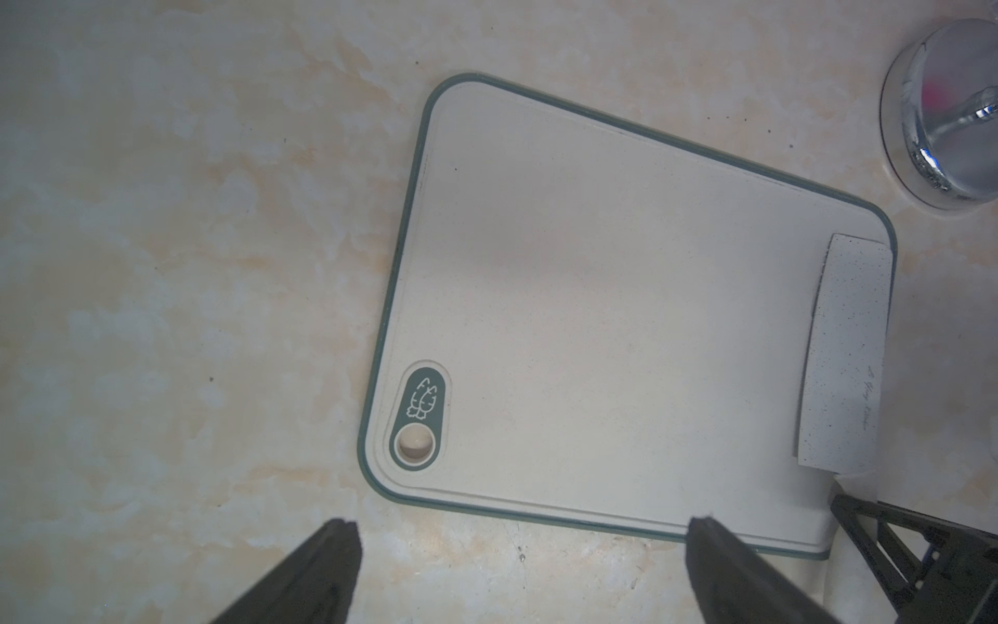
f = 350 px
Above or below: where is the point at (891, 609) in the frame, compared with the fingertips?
below
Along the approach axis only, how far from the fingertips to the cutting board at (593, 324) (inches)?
6.6in
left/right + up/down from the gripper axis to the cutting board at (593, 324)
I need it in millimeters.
right: 67mm; down: 33mm
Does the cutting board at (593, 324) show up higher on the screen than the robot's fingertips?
yes
